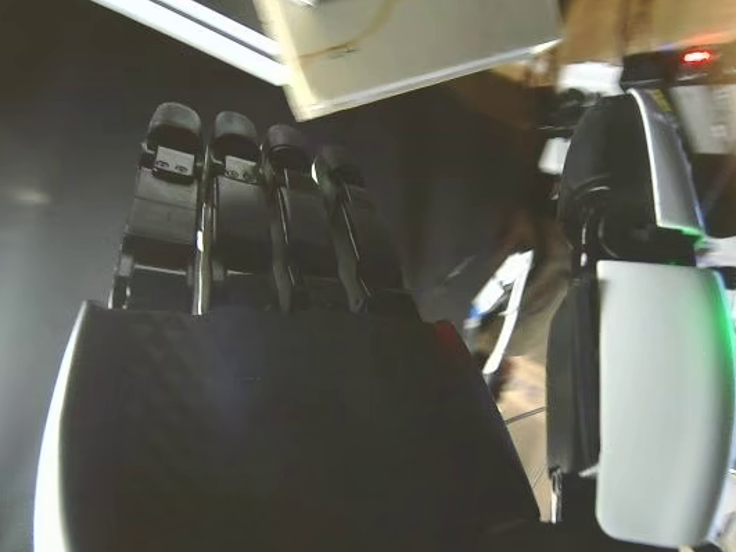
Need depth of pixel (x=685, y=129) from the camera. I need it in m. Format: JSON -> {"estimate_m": 0.540}
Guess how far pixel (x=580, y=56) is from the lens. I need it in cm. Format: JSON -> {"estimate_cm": 55.7}
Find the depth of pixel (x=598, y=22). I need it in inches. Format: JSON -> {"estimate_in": 20.7}
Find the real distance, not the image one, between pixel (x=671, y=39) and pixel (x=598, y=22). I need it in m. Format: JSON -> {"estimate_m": 0.087}
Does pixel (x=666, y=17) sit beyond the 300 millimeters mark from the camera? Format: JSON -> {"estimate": true}
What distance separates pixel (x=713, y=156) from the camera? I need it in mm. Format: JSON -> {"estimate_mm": 563}
